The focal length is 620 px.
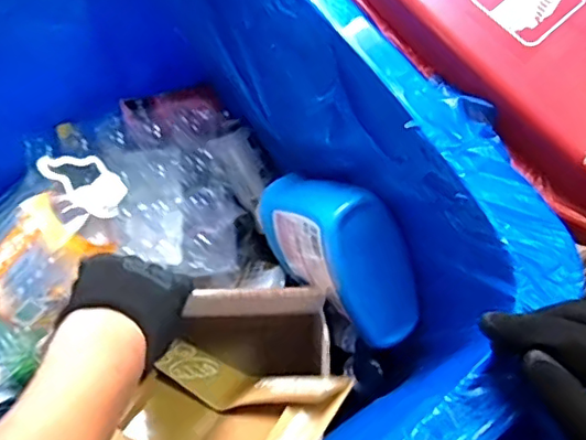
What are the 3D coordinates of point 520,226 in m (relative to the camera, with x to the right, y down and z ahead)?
(0.169, 0.005, 0.444)

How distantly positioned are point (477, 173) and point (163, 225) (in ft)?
1.42

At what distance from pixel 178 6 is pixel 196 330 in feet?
1.17

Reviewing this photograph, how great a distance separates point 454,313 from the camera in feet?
1.79

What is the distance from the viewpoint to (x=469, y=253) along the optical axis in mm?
485

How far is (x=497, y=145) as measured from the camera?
1.534 ft

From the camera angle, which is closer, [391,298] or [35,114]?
[391,298]

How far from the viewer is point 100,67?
81.0 centimetres

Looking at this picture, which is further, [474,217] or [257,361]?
[257,361]

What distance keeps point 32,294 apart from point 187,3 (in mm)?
341

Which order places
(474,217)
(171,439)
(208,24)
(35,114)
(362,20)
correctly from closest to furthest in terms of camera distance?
(474,217), (362,20), (171,439), (208,24), (35,114)

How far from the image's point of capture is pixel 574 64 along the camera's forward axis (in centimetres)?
45.2

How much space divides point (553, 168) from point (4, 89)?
60.7cm

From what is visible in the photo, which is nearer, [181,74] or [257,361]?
[257,361]

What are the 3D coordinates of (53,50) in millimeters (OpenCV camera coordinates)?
(-268, -193, 738)

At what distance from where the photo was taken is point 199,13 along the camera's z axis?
2.256 ft

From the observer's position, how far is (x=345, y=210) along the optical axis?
1.980ft

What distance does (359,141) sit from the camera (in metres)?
0.59

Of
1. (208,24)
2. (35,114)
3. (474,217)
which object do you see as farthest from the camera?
(35,114)

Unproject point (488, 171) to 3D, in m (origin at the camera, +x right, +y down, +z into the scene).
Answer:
(0.151, -0.037, 0.462)

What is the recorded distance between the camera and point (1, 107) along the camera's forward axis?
764 millimetres

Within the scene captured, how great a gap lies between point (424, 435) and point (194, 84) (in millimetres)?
610

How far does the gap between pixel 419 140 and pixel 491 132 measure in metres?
0.06
